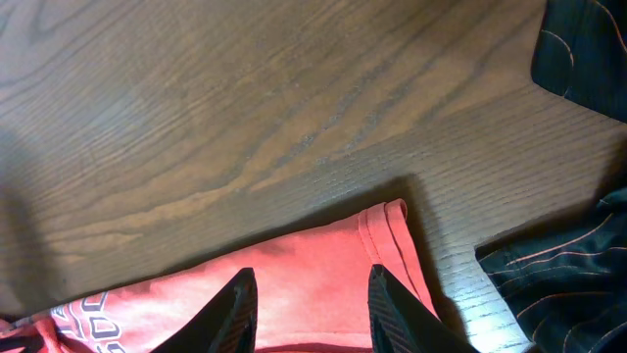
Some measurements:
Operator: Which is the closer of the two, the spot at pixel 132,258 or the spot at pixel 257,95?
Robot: The spot at pixel 257,95
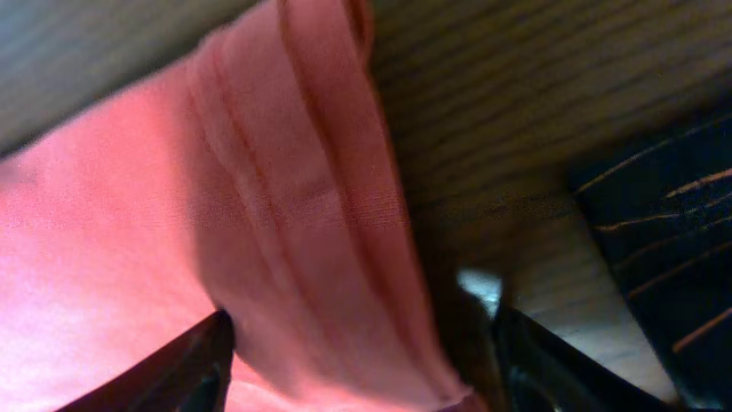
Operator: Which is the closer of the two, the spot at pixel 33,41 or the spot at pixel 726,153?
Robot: The spot at pixel 726,153
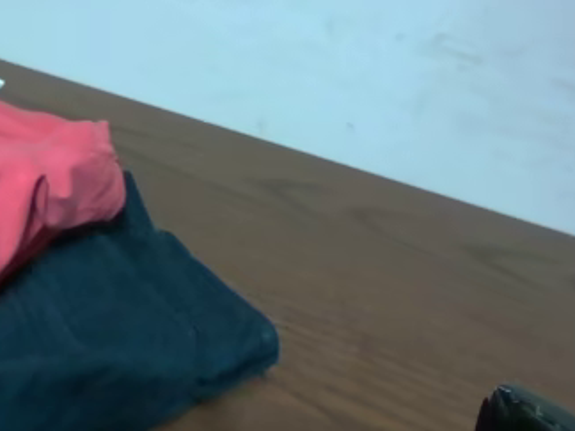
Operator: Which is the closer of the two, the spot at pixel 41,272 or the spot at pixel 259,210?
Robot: The spot at pixel 41,272
